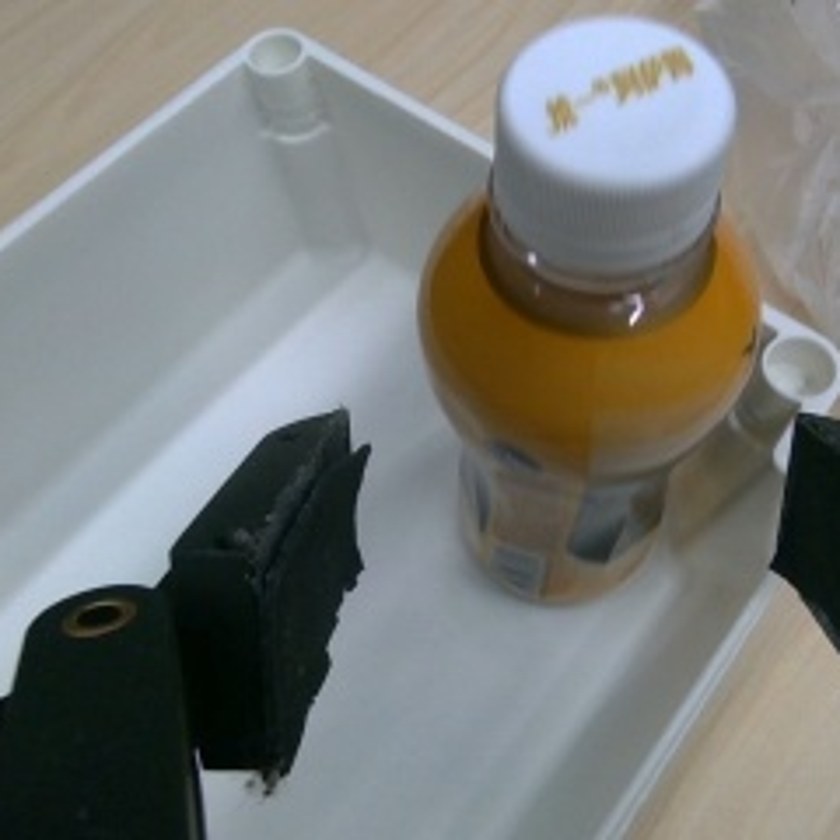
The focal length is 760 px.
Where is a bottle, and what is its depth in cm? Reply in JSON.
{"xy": [589, 306], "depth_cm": 10.6}
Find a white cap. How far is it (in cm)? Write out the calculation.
Location: (614, 120)
Edges: (498, 145), (729, 145)
Apparent size = 729 - 498 = 231 px
True size ≈ 2.8 cm
Distance = focal length · true size / apparent size = 760 · 2.8 / 231 = 9.2 cm
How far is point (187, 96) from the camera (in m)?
0.216
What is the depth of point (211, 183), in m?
0.236
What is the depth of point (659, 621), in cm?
22.7
